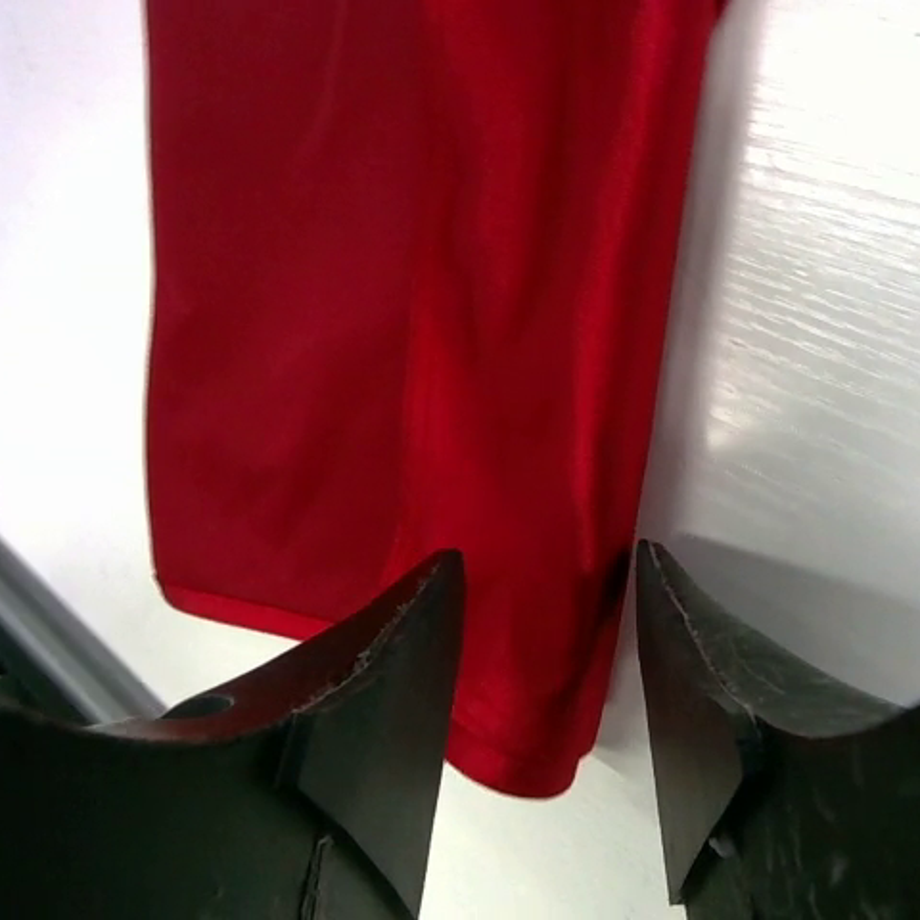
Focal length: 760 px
**Question:** Does the direction the gripper faces take it within 0.02 metres of the napkin at column 399, row 288? (Y/N)
**Answer:** N

**Question:** how far do the fingers have to go forward to get to the napkin at column 399, row 288
In m, please.
**Answer:** 0.064 metres

